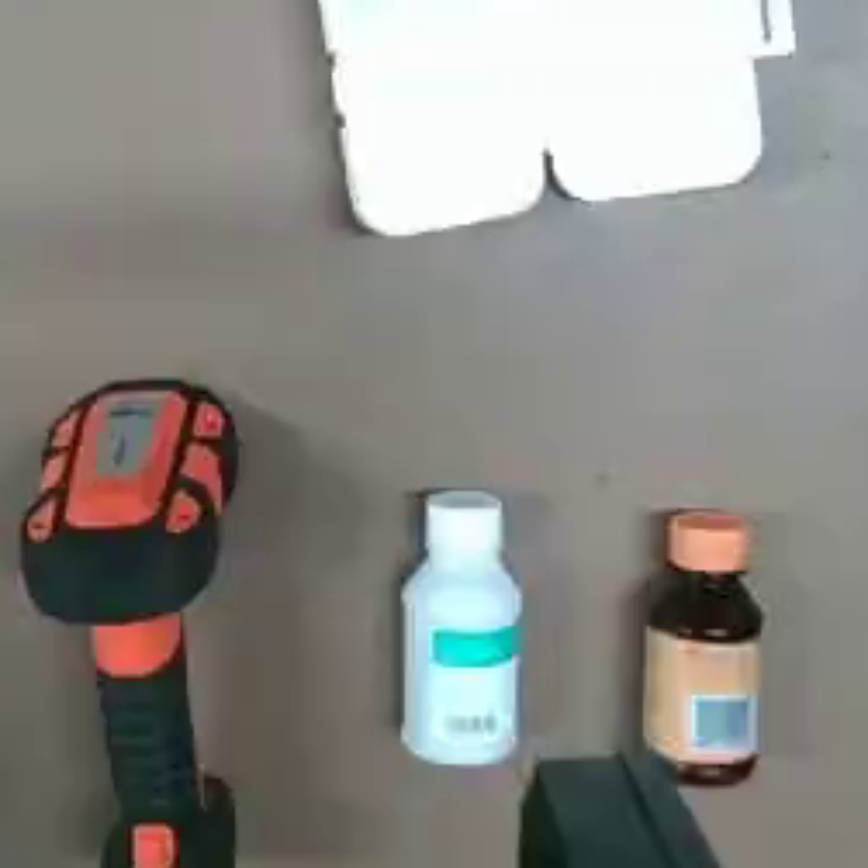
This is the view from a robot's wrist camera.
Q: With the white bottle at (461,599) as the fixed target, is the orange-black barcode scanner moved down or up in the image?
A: down
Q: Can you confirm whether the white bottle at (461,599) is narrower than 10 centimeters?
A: yes
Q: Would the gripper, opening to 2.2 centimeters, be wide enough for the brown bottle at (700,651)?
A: no
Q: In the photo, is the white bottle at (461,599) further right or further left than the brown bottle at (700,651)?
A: left
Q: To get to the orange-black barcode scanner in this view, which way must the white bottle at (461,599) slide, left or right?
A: left
